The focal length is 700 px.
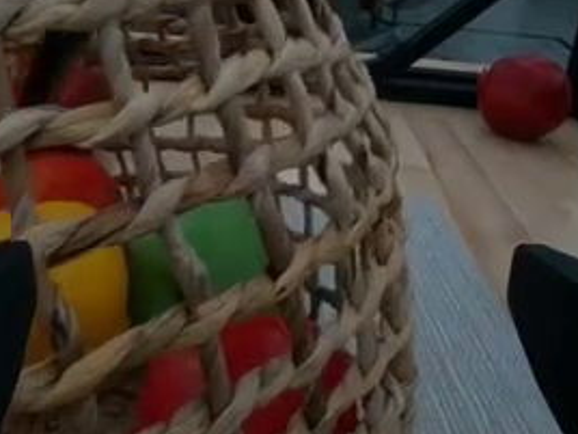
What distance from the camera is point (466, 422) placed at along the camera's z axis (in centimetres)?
34.2

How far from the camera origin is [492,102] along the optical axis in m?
0.704

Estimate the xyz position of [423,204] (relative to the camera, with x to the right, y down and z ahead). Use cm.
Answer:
(9.9, -1.1, 53.7)

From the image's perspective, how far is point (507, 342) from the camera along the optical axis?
0.402m

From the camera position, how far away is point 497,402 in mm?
356

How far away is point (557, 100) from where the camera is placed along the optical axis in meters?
0.688

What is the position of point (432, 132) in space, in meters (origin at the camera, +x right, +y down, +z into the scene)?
(0.134, -0.081, 0.675)

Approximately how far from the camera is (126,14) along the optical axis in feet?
0.363

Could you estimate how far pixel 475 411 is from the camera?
349 millimetres

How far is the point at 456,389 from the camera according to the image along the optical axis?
360 mm

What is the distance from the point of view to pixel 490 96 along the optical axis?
707 millimetres
